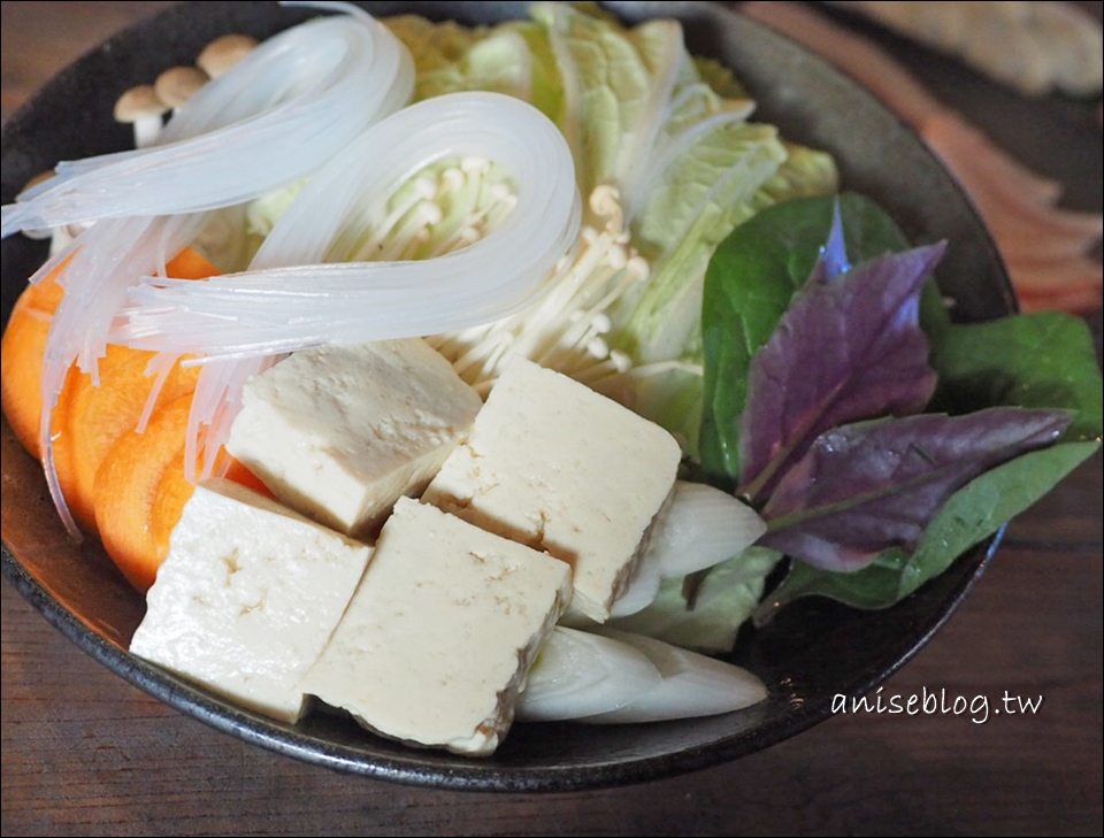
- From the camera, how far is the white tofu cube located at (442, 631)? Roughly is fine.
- 223 mm
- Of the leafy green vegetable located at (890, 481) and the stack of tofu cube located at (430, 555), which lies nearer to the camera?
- The stack of tofu cube
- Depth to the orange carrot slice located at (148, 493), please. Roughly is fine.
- 242 mm
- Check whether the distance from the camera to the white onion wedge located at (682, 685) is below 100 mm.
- No
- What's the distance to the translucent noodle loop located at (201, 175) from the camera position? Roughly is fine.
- 264 mm
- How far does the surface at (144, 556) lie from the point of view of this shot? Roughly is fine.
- 245 mm
